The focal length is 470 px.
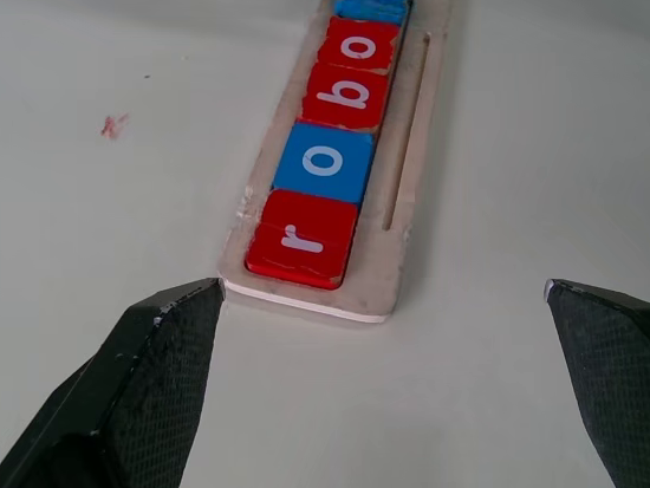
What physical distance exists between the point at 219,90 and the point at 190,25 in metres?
0.040

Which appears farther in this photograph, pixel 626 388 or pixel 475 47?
pixel 475 47

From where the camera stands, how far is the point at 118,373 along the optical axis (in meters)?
0.063

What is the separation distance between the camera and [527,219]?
0.573 feet

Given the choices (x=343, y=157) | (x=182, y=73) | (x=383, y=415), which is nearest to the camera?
(x=383, y=415)

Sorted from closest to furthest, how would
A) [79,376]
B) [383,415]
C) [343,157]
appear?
[79,376] < [383,415] < [343,157]

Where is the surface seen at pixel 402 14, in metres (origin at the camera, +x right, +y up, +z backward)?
(0.035, 0.103, -0.210)

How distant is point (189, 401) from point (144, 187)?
11.5 centimetres

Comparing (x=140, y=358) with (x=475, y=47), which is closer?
(x=140, y=358)

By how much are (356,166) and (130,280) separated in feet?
0.290

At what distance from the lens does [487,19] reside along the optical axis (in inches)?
8.73

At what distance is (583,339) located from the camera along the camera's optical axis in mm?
85

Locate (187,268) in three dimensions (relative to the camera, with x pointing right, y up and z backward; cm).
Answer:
(-4.7, -0.9, -16.1)

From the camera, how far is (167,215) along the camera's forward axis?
17.1cm

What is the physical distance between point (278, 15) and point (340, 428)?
18.1 cm

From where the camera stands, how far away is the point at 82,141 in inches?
7.34

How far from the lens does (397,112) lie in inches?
7.50

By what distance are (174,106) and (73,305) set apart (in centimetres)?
8.8

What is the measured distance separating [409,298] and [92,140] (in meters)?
0.137

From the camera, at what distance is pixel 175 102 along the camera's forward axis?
19.6 cm

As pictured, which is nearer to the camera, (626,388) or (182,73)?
(626,388)

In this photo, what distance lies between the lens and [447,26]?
215mm

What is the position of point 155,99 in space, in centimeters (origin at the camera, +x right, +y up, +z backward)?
(-7.0, 5.9, -19.6)
